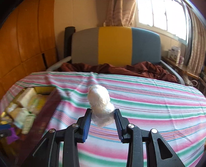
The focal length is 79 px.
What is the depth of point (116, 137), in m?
0.150
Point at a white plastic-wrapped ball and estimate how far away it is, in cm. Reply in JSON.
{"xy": [100, 104], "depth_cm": 11.0}
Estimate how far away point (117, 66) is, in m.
0.850
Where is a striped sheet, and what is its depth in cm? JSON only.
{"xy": [148, 103], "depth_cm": 23.1}
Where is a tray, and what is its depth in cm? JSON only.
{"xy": [42, 90], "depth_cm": 24.5}
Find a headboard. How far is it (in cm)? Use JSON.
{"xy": [116, 45], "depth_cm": 75.0}
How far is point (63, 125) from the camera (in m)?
0.168
